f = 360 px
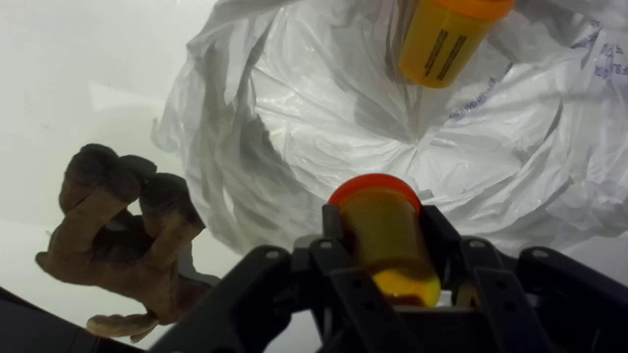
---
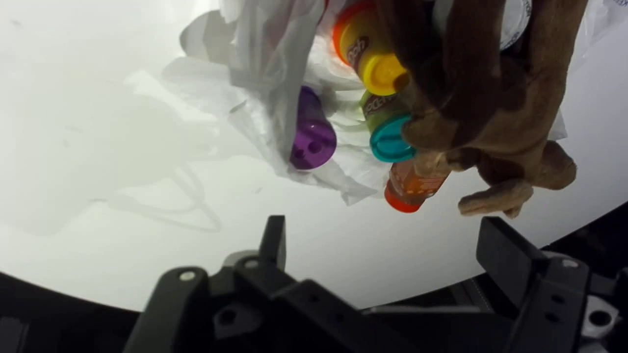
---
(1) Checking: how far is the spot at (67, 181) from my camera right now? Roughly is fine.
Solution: 32 centimetres
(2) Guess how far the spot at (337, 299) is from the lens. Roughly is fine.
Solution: 9 centimetres
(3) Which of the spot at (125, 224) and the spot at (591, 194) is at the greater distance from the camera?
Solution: the spot at (591, 194)
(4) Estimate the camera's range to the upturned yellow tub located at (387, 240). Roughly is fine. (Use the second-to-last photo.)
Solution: 14 centimetres
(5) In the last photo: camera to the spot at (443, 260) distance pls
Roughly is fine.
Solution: 64 centimetres
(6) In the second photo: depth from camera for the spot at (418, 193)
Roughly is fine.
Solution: 31 centimetres
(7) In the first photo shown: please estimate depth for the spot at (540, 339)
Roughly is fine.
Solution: 7 centimetres
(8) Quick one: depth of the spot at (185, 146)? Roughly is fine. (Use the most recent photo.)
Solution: 32 centimetres
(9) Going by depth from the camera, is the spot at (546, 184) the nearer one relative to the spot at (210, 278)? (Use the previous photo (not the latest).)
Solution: yep
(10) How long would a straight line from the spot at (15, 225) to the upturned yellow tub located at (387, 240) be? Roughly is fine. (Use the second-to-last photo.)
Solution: 37 centimetres
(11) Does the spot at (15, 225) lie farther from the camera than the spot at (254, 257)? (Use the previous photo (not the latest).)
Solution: yep
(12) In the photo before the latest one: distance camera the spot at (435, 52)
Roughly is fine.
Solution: 20 centimetres
